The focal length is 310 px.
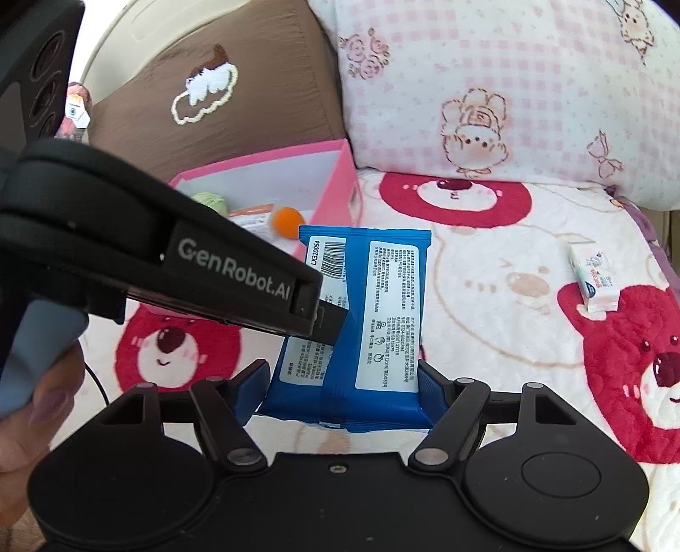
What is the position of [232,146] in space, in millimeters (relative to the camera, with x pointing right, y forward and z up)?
(-164, 439, 234)

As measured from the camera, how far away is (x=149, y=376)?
0.33 m

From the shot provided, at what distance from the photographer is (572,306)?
9.94 inches

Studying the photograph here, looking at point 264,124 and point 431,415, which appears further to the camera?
point 264,124

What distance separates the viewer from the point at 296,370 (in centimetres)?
13.1

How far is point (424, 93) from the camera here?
35.2 cm

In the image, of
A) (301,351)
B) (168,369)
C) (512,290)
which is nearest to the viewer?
(301,351)

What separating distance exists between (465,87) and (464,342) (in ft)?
1.08

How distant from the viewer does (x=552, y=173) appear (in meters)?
0.36

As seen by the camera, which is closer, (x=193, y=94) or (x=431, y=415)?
(x=431, y=415)

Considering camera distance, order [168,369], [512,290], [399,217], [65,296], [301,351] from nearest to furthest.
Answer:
[65,296] < [301,351] < [512,290] < [168,369] < [399,217]

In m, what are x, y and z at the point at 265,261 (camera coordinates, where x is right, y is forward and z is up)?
(-0.015, 0.065, 0.007)

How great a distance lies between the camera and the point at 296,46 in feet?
1.13

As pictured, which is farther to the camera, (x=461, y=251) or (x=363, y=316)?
(x=461, y=251)

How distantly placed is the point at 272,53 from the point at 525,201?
413 mm

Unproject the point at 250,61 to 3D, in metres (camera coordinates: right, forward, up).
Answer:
(-0.127, 0.359, 0.344)

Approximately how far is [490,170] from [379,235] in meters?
0.34

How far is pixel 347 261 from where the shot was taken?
16.0 cm

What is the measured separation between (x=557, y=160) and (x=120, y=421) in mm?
520

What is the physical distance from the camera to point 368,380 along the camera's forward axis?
0.12 m

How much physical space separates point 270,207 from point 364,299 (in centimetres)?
32.3

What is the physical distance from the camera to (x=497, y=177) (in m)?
0.40

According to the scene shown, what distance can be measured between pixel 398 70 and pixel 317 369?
40.1cm
